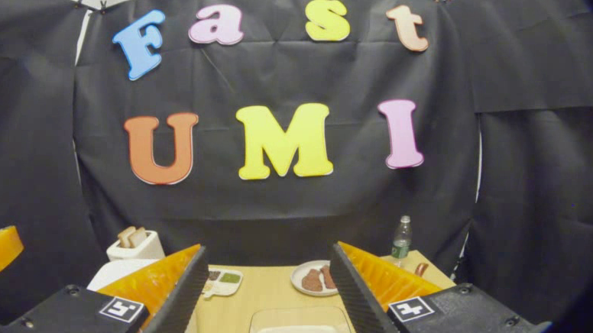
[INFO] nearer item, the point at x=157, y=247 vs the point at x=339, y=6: The point at x=157, y=247.
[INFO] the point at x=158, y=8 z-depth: 762 millimetres.
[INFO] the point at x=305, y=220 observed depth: 923 millimetres.
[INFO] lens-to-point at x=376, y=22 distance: 910 millimetres.
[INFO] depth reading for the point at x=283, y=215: 917 millimetres.
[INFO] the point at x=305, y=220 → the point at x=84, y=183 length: 913 millimetres.
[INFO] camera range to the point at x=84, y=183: 707 millimetres.
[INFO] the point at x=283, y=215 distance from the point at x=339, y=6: 1067 millimetres.
